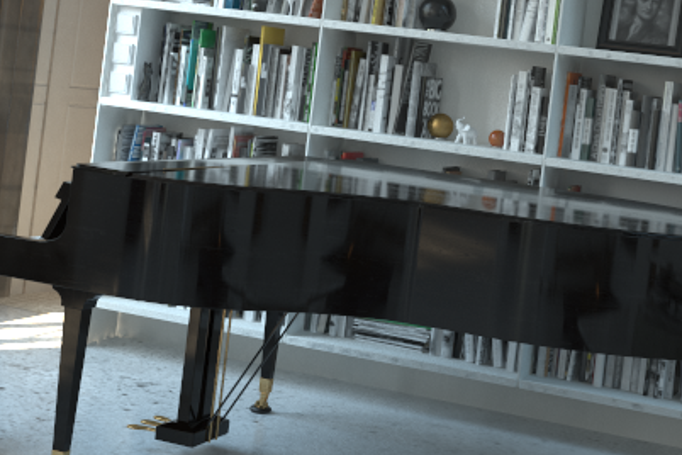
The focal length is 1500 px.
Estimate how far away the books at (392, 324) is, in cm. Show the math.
Opposite edges: (355, 331), (431, 329)
True span: about 26.2 cm
Span in the image = sqrt((431 - 355)^2 + (331 - 329)^2) = 76 px
Distance = focal length * true span / span in the image = 1500 * 26.2 / 76 = 517.1 cm
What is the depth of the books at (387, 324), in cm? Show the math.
Opposite edges: (354, 326), (430, 330)
True span: about 26.8 cm
Span in the image = sqrt((430 - 354)^2 + (330 - 326)^2) = 76 px
Distance = focal length * true span / span in the image = 1500 * 26.8 / 76 = 528.9 cm
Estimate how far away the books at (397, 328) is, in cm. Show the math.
Opposite edges: (353, 327), (431, 335)
True span: about 27.3 cm
Span in the image = sqrt((431 - 353)^2 + (335 - 327)^2) = 78 px
Distance = focal length * true span / span in the image = 1500 * 27.3 / 78 = 525.0 cm
